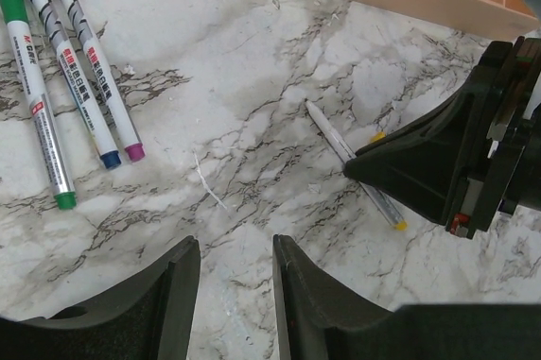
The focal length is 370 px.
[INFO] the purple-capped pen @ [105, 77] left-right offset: 7.4 centimeters left
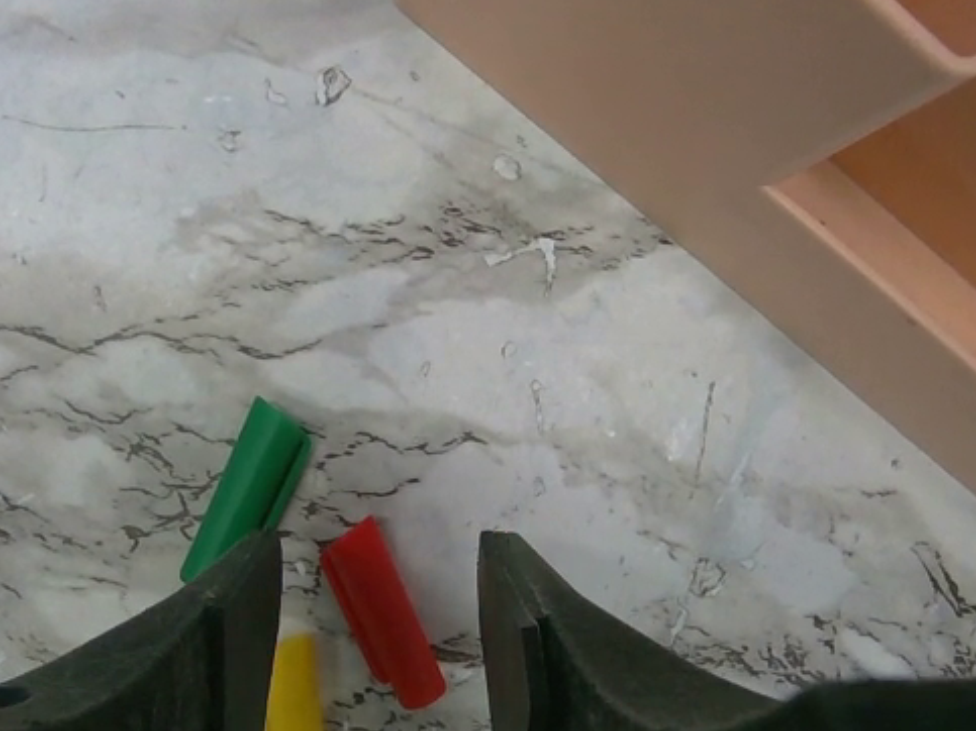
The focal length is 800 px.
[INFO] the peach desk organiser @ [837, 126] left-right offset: 6.5 centimeters right
